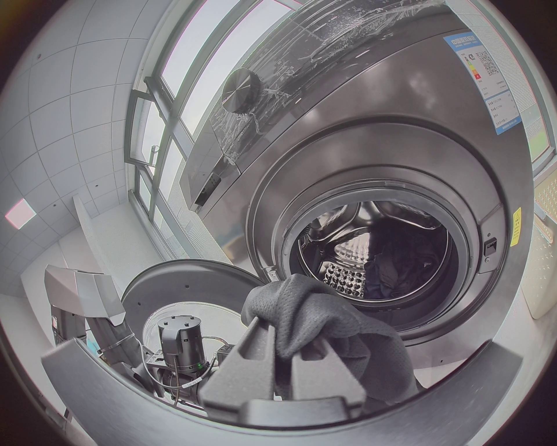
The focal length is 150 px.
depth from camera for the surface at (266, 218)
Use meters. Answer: around 0.251 m
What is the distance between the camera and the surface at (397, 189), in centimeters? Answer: around 13.4 cm
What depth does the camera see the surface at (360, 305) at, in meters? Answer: around 0.316 m
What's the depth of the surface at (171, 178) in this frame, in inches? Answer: around 69.8 in
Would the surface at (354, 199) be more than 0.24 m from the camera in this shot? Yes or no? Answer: no
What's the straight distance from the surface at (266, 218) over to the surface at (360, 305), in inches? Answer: around 12.4 in
